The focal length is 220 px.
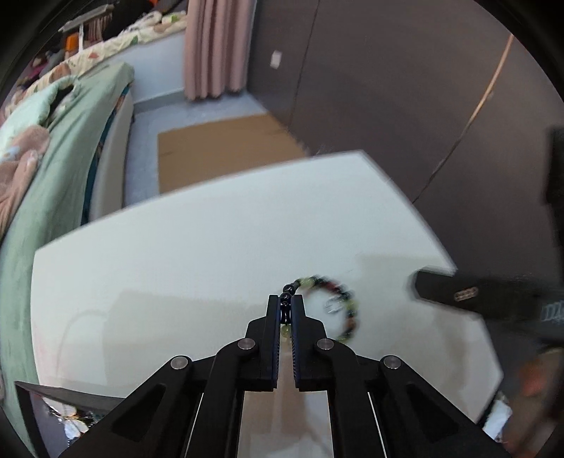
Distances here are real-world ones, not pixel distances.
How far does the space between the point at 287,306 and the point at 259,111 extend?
135.4 centimetres

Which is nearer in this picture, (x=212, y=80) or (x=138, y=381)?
(x=138, y=381)

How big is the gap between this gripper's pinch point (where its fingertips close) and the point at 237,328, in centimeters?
4.0

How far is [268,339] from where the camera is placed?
0.279 ft

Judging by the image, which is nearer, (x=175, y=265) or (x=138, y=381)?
(x=138, y=381)

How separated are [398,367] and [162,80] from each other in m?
1.682

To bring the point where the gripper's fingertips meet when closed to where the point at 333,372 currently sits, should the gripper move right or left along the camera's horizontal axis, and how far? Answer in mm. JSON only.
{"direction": "right", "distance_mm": 17}

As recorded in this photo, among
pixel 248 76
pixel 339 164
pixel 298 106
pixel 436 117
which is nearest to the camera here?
pixel 339 164

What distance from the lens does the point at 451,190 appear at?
42.2 centimetres

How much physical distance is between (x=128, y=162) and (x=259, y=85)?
36.13 inches

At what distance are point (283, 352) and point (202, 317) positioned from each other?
0.201 feet

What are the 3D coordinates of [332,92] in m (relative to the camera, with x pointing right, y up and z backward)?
(0.184, 0.576, -0.655)

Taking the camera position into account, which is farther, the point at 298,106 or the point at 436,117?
the point at 298,106

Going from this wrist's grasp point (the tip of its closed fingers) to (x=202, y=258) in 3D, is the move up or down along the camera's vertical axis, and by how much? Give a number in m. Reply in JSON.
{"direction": "up", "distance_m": 0.024}

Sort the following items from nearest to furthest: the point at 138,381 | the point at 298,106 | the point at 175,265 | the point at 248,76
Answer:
1. the point at 138,381
2. the point at 175,265
3. the point at 298,106
4. the point at 248,76

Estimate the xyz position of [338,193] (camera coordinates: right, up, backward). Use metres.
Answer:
(0.057, 0.054, -0.218)

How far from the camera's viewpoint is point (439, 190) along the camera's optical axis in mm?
454

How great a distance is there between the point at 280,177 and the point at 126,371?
0.738ft

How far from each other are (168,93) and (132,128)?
369mm

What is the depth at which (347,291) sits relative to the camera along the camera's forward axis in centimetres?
16.3

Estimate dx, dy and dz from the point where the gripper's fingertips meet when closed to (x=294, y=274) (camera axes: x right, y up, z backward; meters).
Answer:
(0.009, 0.012, -0.036)

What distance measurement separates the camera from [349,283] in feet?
0.554

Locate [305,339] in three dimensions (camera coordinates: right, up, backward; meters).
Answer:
(0.009, -0.040, -0.085)

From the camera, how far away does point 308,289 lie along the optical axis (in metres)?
0.160

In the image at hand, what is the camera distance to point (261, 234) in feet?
0.591

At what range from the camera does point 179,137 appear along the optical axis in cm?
93.2

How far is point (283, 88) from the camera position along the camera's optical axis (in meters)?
0.916
